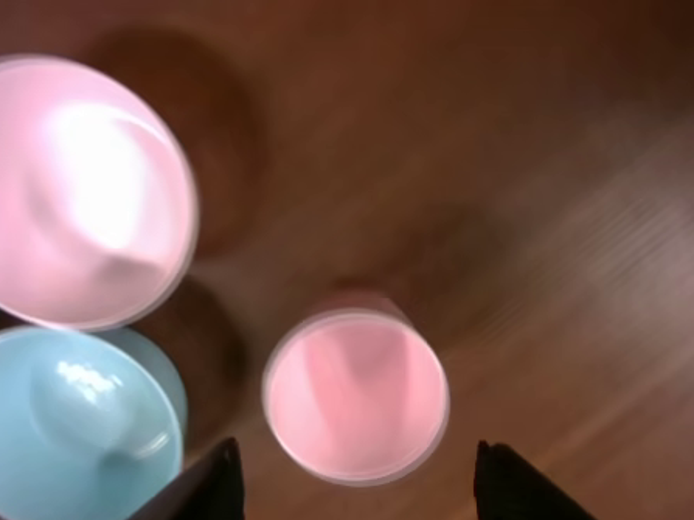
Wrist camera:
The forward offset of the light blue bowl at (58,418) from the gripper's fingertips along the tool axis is 16 cm.
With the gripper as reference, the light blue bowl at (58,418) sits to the left.
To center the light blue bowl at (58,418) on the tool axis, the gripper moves 19 cm left and 13 cm down.
